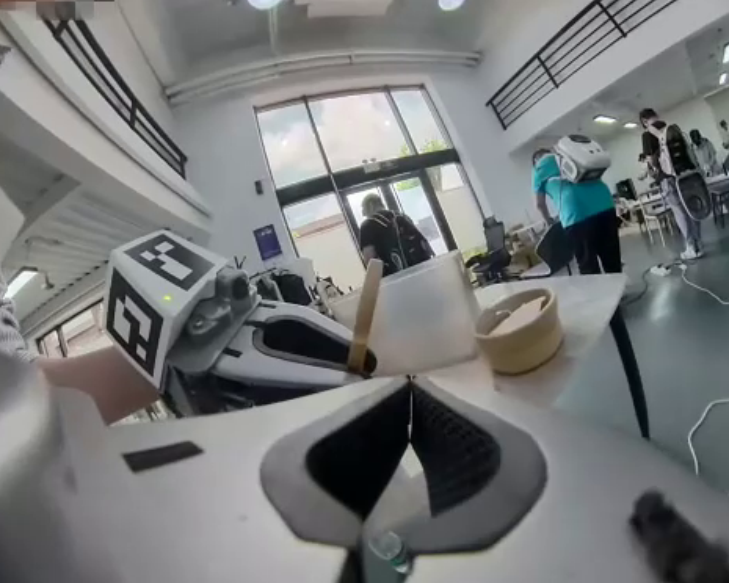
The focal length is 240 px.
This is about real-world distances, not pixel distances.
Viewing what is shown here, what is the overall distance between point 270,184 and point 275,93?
6.044 ft

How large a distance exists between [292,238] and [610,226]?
3.90m

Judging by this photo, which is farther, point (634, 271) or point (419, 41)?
point (419, 41)

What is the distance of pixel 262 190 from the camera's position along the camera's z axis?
3.32 meters

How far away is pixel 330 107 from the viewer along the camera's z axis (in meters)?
3.75

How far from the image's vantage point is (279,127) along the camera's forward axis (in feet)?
11.80

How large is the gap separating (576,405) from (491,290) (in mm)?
801

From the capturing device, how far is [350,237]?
12.617 ft

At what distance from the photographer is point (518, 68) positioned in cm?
278.7

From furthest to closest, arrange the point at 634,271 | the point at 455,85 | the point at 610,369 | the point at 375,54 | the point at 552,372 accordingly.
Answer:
the point at 455,85 > the point at 375,54 > the point at 634,271 > the point at 610,369 > the point at 552,372

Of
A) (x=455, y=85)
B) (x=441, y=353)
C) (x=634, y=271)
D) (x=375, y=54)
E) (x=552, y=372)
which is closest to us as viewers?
(x=552, y=372)

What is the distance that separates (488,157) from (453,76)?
2.26 metres

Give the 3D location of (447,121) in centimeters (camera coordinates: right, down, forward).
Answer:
(158.6, -347.6, 386.2)

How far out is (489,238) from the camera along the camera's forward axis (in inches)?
136.02

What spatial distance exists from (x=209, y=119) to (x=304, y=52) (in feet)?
6.50

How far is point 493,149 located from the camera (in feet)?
12.83

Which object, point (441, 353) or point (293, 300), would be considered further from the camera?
point (293, 300)

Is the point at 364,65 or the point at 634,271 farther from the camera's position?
the point at 364,65

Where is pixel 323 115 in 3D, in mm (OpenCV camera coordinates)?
(-894, -3223, 3736)

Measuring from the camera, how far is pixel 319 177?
12.092 feet

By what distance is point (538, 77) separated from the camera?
2.53 meters

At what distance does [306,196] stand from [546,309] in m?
3.87

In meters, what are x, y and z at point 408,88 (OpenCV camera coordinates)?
(0.776, -4.411, 3.985)
